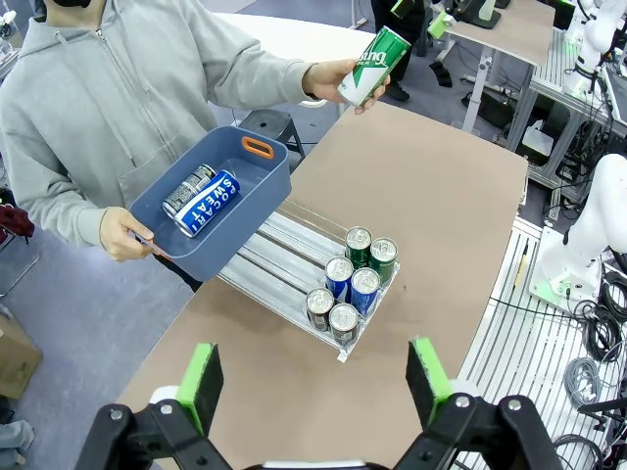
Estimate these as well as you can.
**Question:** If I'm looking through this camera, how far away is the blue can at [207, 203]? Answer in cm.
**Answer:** Somewhere near 61.9cm.

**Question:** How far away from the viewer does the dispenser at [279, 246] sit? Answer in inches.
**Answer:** Roughly 32.9in.

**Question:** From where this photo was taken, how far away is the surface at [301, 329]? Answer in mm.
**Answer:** I'd estimate 730mm.

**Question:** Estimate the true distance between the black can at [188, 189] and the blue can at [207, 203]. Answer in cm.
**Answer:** The distance is about 5.6cm.

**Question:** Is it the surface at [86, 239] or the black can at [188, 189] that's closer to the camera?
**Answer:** Looks like the surface at [86, 239].

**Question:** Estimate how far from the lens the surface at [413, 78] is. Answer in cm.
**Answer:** Around 264.4cm.

